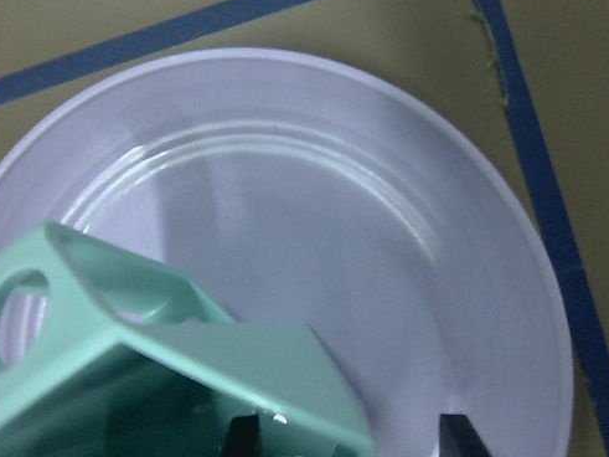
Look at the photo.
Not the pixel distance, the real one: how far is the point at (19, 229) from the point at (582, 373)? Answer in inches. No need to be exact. about 8 inches
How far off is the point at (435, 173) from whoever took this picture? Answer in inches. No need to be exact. about 7 inches
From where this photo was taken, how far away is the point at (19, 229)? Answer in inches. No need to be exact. about 8 inches
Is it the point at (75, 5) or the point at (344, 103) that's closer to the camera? the point at (344, 103)
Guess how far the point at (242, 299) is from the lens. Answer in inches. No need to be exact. about 8 inches
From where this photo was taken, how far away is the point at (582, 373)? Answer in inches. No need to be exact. about 7 inches
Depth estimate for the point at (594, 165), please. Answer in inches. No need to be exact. about 7 inches
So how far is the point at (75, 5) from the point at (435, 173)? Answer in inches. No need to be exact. about 6 inches
